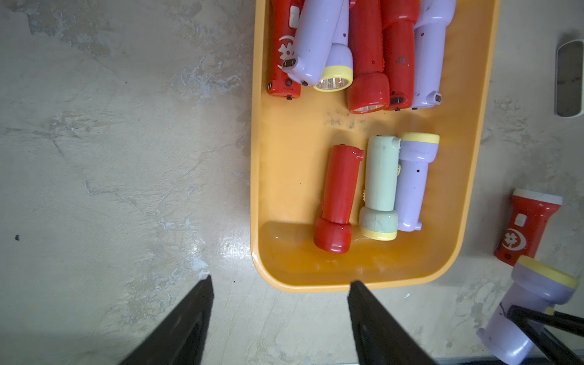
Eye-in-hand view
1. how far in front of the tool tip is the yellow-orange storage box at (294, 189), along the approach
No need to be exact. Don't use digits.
seventeen centimetres
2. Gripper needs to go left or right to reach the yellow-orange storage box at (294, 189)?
right
